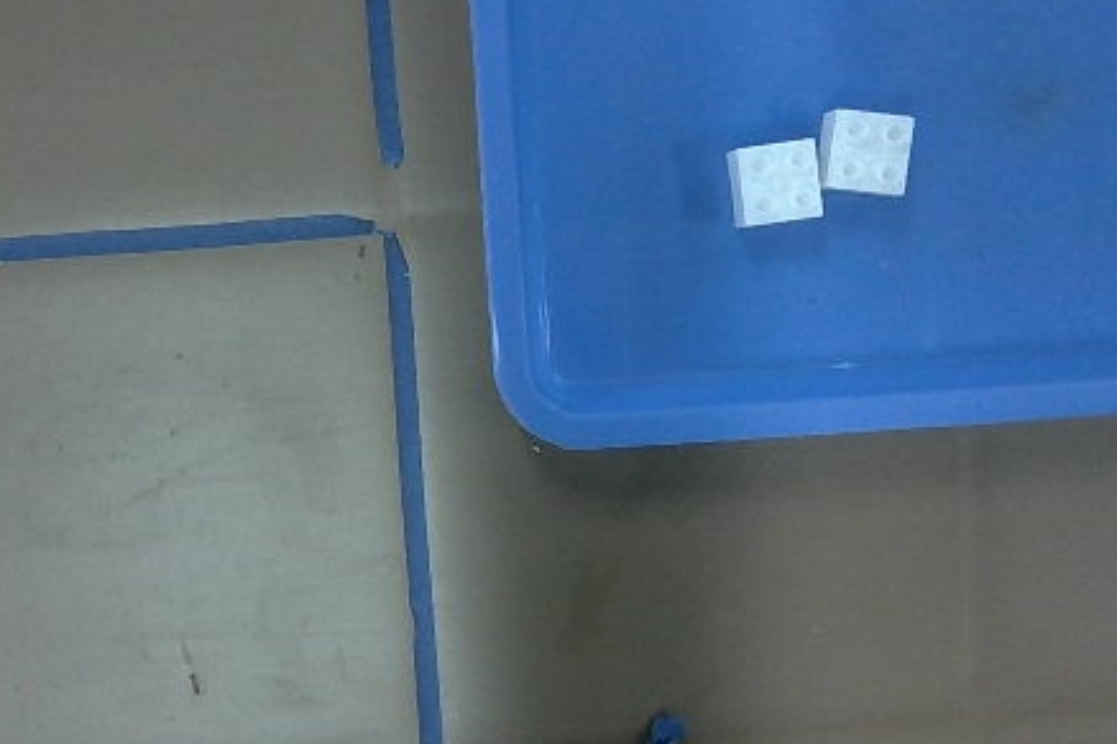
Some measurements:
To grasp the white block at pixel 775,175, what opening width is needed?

approx. 3.5 cm

